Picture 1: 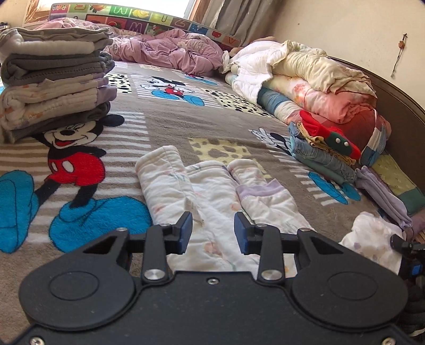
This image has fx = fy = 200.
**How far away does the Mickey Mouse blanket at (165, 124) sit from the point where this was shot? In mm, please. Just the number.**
406

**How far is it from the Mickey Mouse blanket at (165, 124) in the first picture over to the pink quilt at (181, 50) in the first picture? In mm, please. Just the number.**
1085

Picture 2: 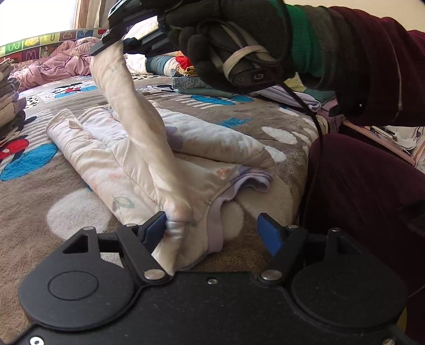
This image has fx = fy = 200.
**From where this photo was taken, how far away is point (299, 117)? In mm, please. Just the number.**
543

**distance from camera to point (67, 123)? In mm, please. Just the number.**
252

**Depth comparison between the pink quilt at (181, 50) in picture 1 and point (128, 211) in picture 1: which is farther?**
pink quilt at (181, 50) in picture 1

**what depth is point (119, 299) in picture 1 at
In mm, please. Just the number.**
45

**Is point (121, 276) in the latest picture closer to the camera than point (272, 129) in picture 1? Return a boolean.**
true

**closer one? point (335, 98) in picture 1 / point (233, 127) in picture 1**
point (233, 127) in picture 1

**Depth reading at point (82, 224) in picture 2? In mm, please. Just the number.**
142

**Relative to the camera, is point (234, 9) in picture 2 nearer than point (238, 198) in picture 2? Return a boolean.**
true

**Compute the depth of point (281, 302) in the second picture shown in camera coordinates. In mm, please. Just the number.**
46

